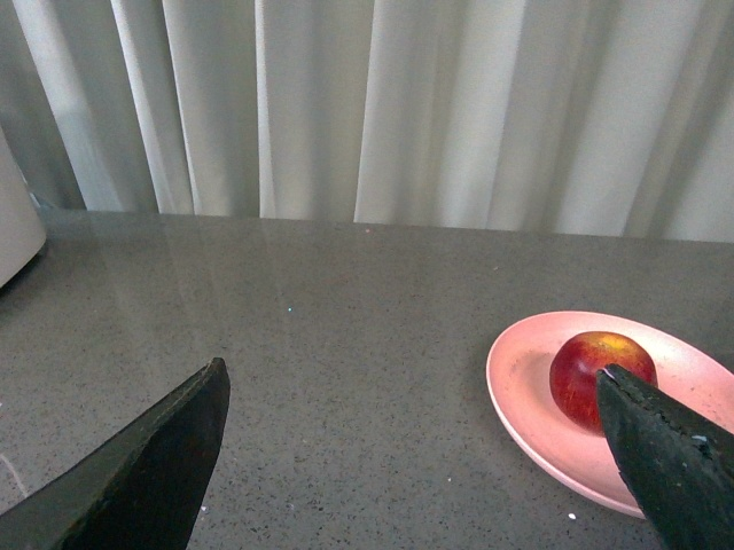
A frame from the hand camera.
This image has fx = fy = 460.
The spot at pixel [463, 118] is 0.168 m above the table.
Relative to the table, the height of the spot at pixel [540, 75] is 0.227 m.
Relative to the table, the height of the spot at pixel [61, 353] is 0.000 m.
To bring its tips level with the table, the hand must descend 0.236 m.
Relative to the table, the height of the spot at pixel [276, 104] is 0.188 m.
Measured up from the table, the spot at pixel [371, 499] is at 0.000 m.
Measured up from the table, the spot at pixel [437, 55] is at 0.248 m.
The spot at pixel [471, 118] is 0.169 m above the table.
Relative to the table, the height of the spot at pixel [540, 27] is 0.284 m.
